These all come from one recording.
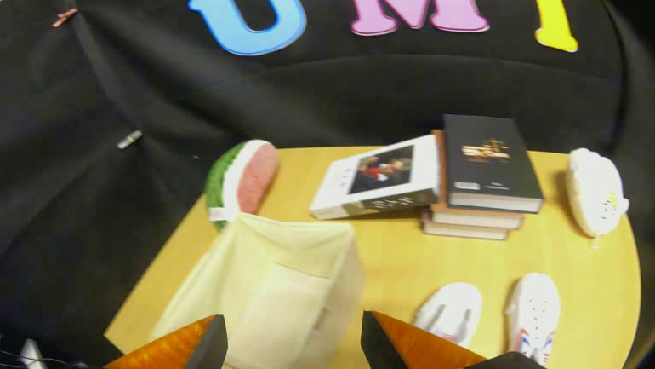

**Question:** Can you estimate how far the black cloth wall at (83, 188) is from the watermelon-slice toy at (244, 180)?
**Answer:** 69 cm

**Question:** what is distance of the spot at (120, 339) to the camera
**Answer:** 47 cm

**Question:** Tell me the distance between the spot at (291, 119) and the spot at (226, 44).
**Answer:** 34 cm

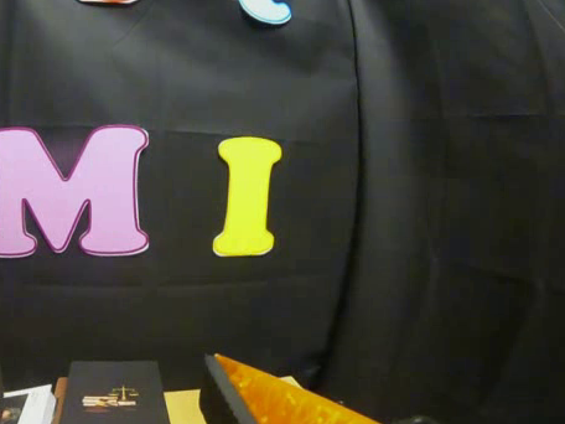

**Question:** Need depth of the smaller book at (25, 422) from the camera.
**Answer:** 42 cm

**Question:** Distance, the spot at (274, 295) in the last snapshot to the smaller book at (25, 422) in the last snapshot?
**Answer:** 68 cm

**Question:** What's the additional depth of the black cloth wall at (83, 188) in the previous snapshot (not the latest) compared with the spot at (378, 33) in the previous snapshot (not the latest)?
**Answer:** 12 cm

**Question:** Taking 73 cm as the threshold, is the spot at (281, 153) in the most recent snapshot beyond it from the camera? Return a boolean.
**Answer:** true

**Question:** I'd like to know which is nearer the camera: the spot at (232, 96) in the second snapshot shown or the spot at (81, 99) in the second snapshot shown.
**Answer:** the spot at (81, 99) in the second snapshot shown

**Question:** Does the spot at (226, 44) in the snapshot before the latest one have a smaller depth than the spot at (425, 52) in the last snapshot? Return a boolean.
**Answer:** true

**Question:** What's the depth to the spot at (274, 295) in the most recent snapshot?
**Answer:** 102 cm

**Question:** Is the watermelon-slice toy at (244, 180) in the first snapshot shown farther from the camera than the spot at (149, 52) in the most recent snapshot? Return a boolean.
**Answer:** false

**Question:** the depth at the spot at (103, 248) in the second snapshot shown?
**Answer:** 79 cm

